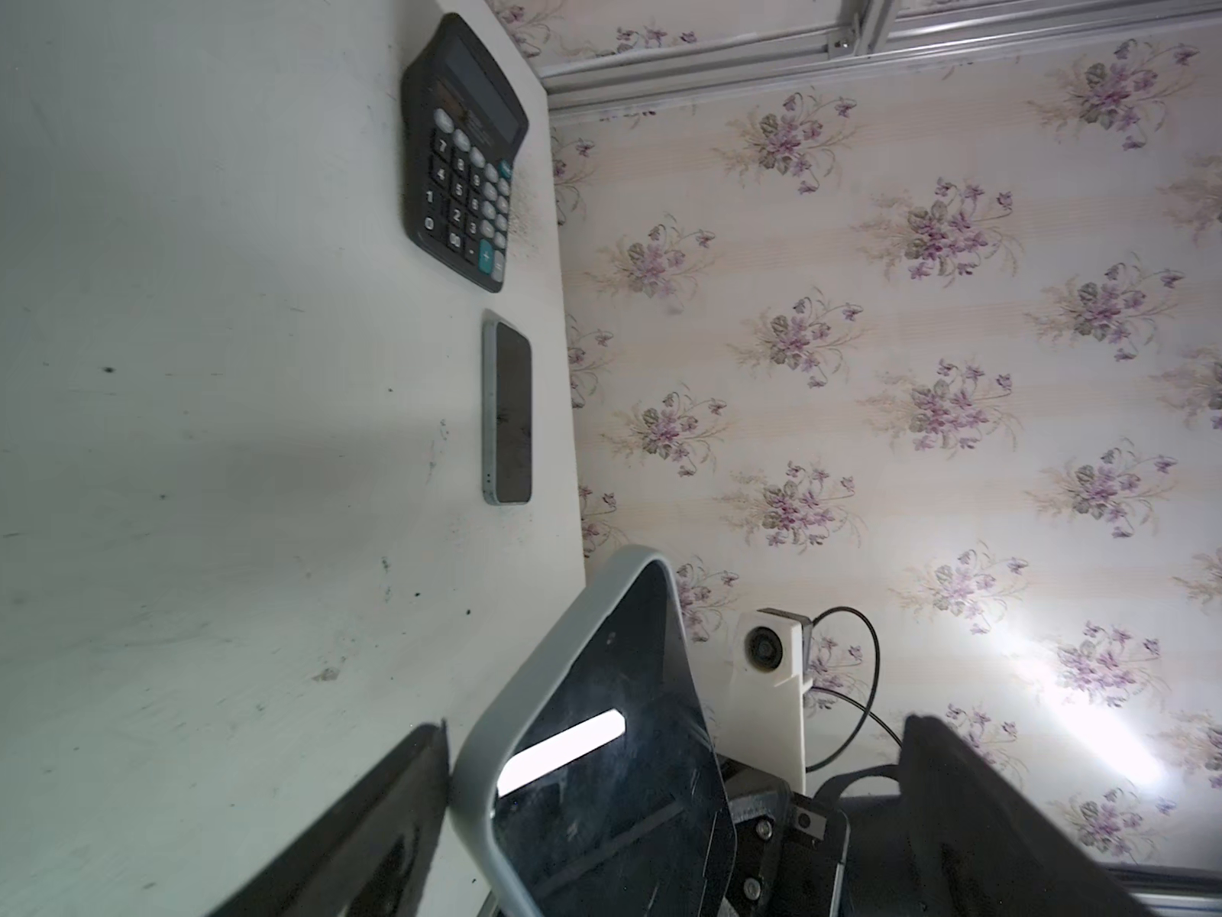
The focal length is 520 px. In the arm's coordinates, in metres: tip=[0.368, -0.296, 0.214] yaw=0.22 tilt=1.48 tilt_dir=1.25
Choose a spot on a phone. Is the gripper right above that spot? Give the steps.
Phone: pixel (504, 345)
Going straight down, the gripper lands at: (552, 753)
Gap right in the picture ≈ 0.201 m, ignoring height (the point only appears left of the landing spot because of the viewpoint)
Gap up in the picture ≈ 0.306 m
Picture right, in the arm's axes = (cos(yaw), sin(yaw)) = (cos(0.22), sin(0.22)) = (0.976, 0.218)
Picture up, in the arm's axes = (-sin(yaw), cos(yaw)) = (-0.218, 0.976)
Move = gap right × picture right + gap up × picture up = 0.201 × (0.976, 0.218) + 0.306 × (-0.218, 0.976) = (0.129, 0.342) m
New position = tip + move = (0.368, -0.296) + (0.129, 0.342) = (0.497, 0.046) m
Length of the move = √(0.129² + 0.342²) = 0.366 m
Lined up (within 0.02 m)? 0.366 ≥ 0.02, so no
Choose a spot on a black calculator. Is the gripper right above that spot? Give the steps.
Black calculator: pixel (463, 112)
Going straight down, the gripper lands at: (552, 753)
Gap right in the picture ≈ 0.062 m, ignoring height (the point only appears left of the landing spot because of the viewpoint)
Gap up in the picture ≈ 0.387 m
Picture right, in the arm's axes = (cos(yaw), sin(yaw)) = (cos(0.22), sin(0.22)) = (0.976, 0.218)
Picture up, in the arm's axes = (-sin(yaw), cos(yaw)) = (-0.218, 0.976)
Move = gap right × picture right + gap up × picture up = 0.062 × (0.976, 0.218) + 0.387 × (-0.218, 0.976) = (-0.024, 0.391) m
New position = tip + move = (0.368, -0.296) + (-0.024, 0.391) = (0.344, 0.095) m
Length of the move = √((-0.024)² + 0.391²) = 0.392 m
Lined up (within 0.02 m)? 0.392 ≥ 0.02, so no
